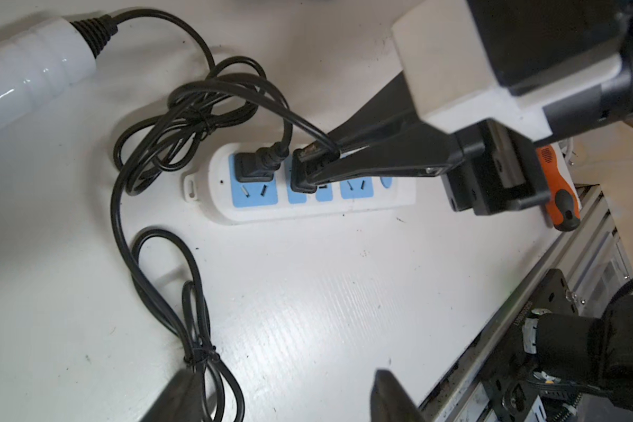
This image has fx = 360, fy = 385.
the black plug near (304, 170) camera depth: 8.8 inches
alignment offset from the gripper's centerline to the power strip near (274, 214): left 0.3 inches; down 1.5 inches
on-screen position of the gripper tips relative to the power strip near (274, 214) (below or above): below
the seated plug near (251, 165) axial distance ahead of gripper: 5.8 inches
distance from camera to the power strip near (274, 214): 9.5 inches
